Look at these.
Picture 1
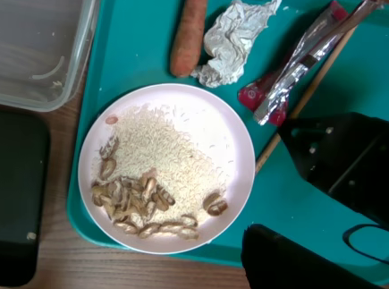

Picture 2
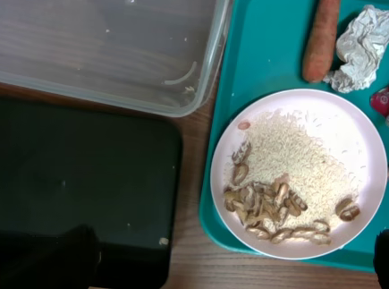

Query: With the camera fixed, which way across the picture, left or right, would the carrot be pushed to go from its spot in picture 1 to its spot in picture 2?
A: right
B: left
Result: A: right
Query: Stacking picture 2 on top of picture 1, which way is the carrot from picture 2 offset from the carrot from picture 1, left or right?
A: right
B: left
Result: A: right
